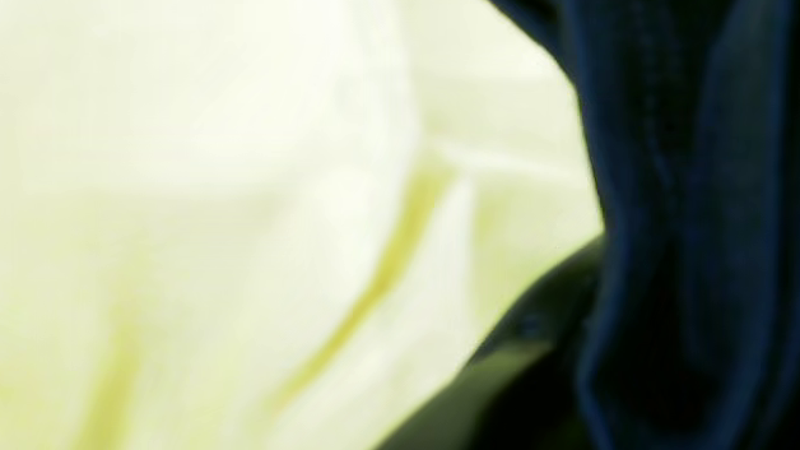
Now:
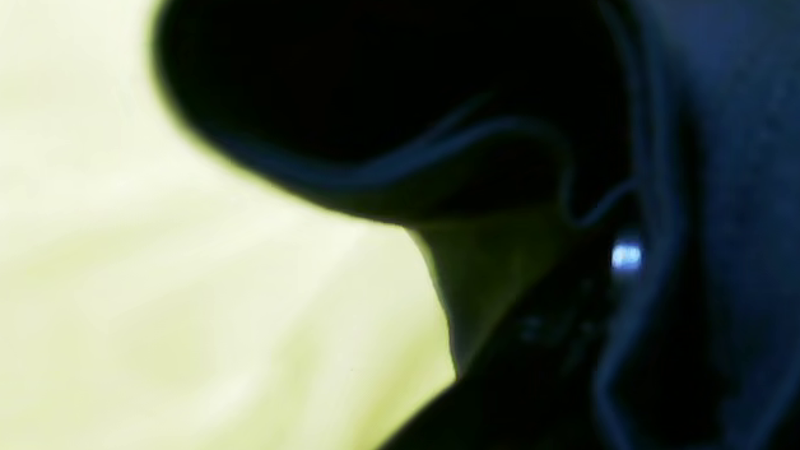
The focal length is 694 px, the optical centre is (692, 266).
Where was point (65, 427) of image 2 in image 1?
[558, 161]
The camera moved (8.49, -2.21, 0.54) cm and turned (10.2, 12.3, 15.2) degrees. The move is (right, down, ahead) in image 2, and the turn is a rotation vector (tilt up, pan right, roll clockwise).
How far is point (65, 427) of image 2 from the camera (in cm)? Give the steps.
In image 1: (558, 161)
Lens distortion: too large to triangulate
Depth by eye ≈ 18.2 cm
